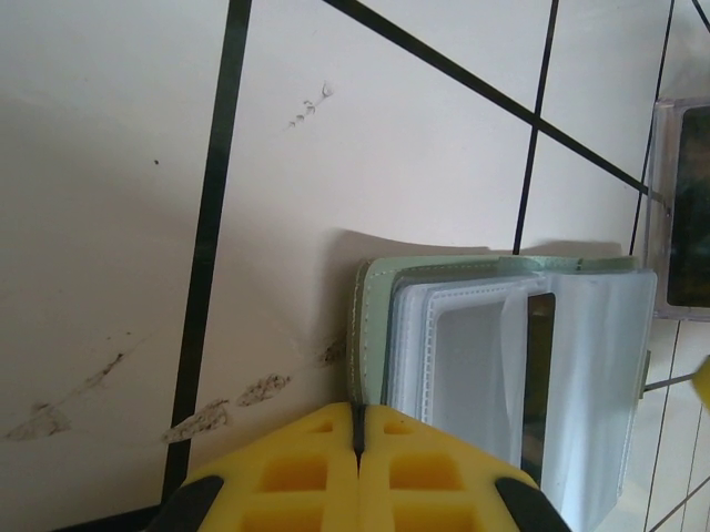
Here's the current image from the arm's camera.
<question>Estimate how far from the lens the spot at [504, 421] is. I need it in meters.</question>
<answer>0.118 meters.</answer>
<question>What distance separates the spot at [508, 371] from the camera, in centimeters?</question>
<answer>11.8 centimeters.</answer>
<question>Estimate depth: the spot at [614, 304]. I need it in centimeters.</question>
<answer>14.9 centimeters.</answer>
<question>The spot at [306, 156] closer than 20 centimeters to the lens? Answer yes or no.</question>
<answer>Yes.</answer>
